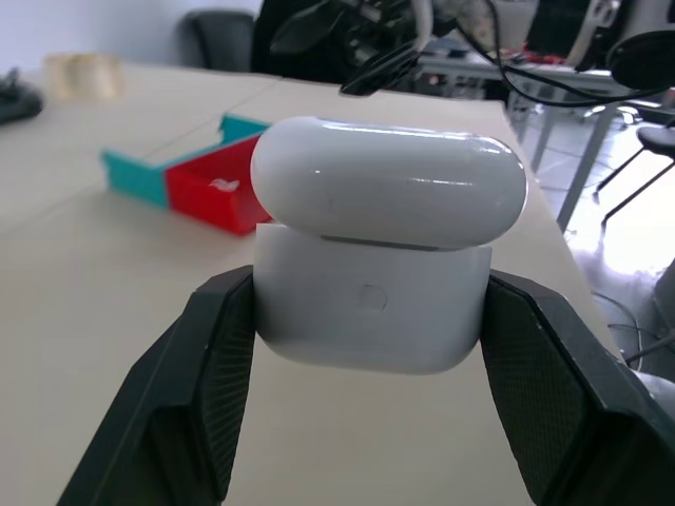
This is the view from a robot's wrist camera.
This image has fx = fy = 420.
For the point at (234, 216) and the case located at (385, 242), whose distance to the camera is larger?
the point at (234, 216)
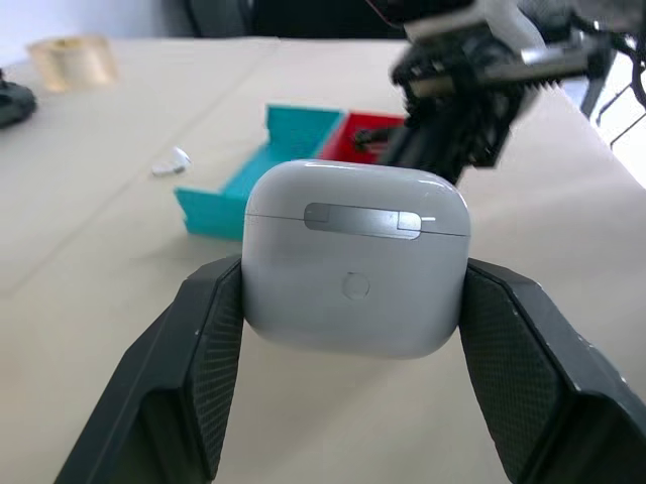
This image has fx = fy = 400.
For the point at (464, 113) and the point at (380, 286), whose distance to the camera is larger?
the point at (464, 113)
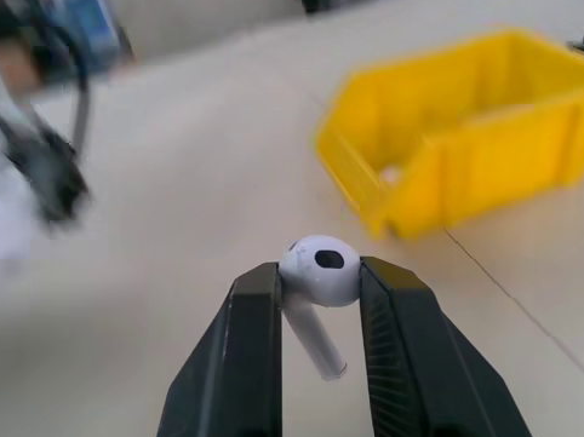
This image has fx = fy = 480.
For the point at (540, 59) and the earbuds located at (319, 270), whose distance to the camera is larger?
the point at (540, 59)
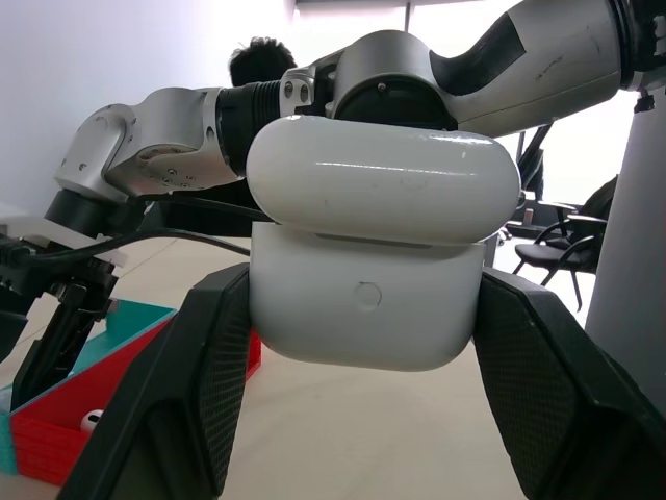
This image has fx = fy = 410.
For the point at (611, 366) and the case located at (380, 256), whose distance to the camera is larger?
the case located at (380, 256)
